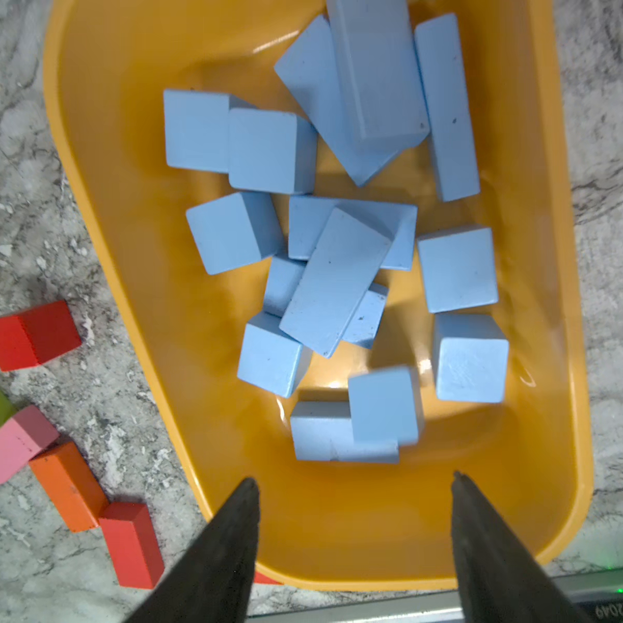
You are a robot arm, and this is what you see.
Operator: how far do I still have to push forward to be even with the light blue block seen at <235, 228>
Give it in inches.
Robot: 3.6in.
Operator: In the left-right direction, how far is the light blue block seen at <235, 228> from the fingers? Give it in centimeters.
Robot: Left: 5.6cm.
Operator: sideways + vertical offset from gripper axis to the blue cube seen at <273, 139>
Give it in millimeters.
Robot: Left: 36mm / up: 80mm.
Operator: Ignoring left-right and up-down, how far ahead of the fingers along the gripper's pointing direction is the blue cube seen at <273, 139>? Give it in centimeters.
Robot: 9.5cm.
